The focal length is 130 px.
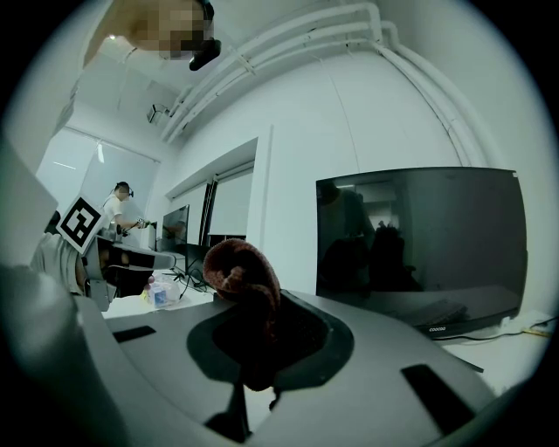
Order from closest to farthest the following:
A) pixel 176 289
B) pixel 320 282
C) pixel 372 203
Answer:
1. pixel 372 203
2. pixel 320 282
3. pixel 176 289

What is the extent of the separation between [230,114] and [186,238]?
1504mm

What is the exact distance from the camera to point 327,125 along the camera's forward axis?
60.1cm

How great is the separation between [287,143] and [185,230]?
0.746 meters

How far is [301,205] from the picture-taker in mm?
606

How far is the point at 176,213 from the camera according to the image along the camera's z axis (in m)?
0.694

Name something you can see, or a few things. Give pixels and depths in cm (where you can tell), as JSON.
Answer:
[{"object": "monitor", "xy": [424, 244]}, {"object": "cloth", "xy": [238, 273], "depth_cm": 8.5}]

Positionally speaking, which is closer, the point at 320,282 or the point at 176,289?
the point at 320,282

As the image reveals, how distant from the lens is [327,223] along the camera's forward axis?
30.5cm

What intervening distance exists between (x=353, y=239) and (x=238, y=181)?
111.7 centimetres

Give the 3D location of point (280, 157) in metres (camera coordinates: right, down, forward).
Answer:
(0.022, -0.398, 0.718)

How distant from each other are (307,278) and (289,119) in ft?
3.166

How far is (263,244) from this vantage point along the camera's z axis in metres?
0.672

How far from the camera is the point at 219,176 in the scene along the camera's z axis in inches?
50.99

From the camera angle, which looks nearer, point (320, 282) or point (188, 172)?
point (320, 282)

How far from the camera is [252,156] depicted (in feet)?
3.365

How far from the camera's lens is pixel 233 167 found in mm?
1178

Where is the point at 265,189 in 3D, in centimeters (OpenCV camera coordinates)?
(-6.6, -20.3, 71.1)
